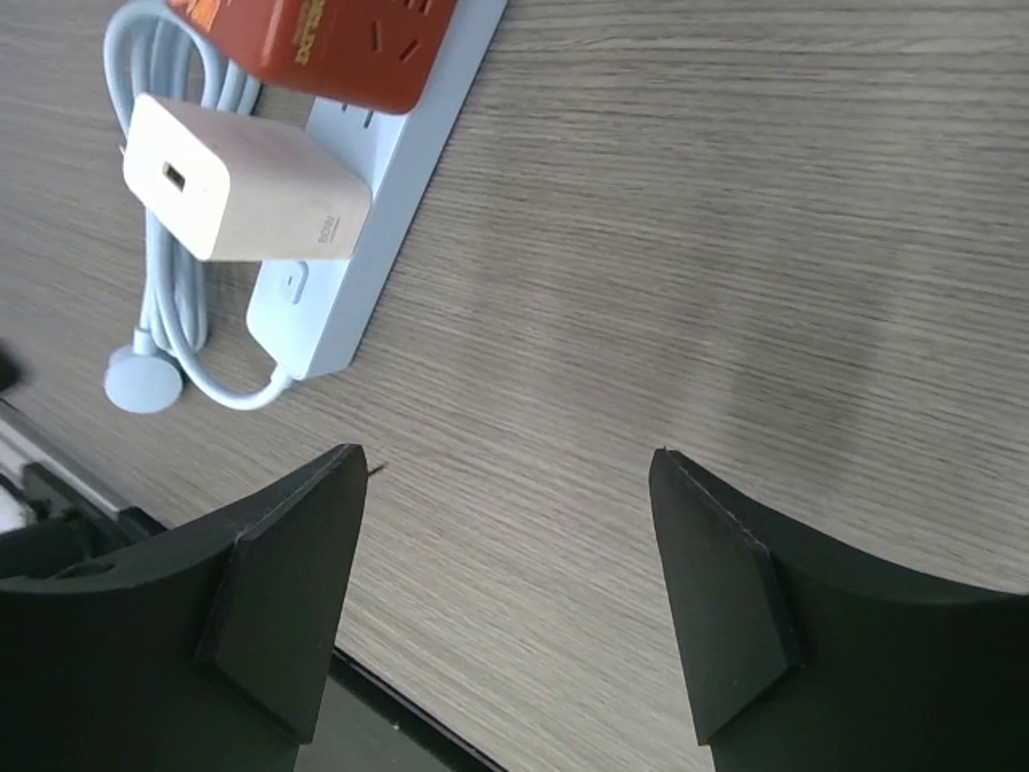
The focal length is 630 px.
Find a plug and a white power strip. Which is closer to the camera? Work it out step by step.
Plug: pixel (245, 188), depth ≈ 18.0 cm
White power strip: pixel (309, 314), depth ≈ 24.8 cm
Comparison: 18.0 < 24.8
Closer: plug
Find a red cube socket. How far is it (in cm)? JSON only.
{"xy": [356, 52], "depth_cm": 16.9}
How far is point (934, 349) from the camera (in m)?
0.16
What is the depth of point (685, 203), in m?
0.19
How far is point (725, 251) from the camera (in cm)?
18.4
